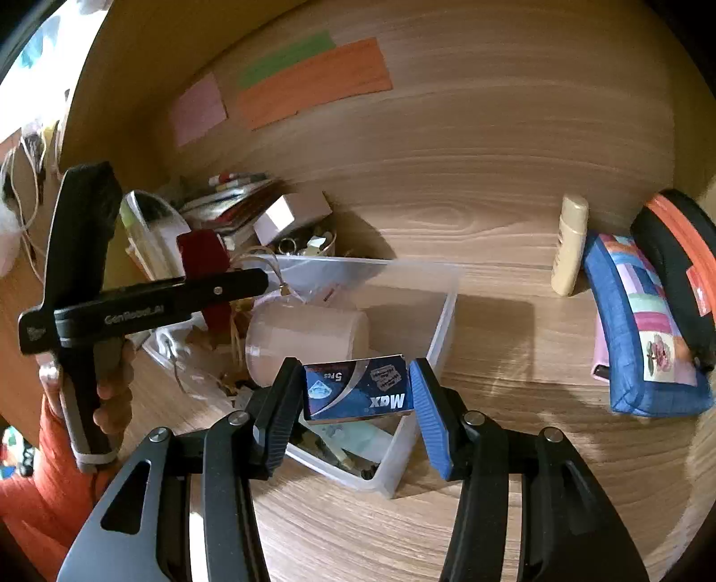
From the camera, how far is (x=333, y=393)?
0.112m

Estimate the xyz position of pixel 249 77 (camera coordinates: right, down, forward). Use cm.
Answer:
(-13.4, -28.4, 25.2)

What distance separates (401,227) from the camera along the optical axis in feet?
1.059

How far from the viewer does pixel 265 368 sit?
0.519 feet

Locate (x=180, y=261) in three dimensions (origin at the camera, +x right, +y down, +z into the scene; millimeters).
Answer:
(-270, -58, 368)

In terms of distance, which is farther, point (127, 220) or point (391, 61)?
point (127, 220)

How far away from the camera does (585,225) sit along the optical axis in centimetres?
17.2

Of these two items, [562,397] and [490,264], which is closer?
[562,397]

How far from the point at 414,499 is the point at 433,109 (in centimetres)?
32.4

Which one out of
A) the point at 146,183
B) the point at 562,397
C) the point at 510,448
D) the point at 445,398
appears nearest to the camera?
the point at 510,448

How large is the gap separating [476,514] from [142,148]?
63.9cm

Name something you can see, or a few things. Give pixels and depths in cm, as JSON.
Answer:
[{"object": "pink roll", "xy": [309, 340], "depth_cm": 15.6}]

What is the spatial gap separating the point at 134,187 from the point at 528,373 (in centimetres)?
64.2

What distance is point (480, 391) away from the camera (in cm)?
18.8

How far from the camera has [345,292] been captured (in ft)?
0.774

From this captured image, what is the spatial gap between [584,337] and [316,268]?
0.265 metres

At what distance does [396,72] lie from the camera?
0.203 meters

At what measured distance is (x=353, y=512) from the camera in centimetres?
14.2
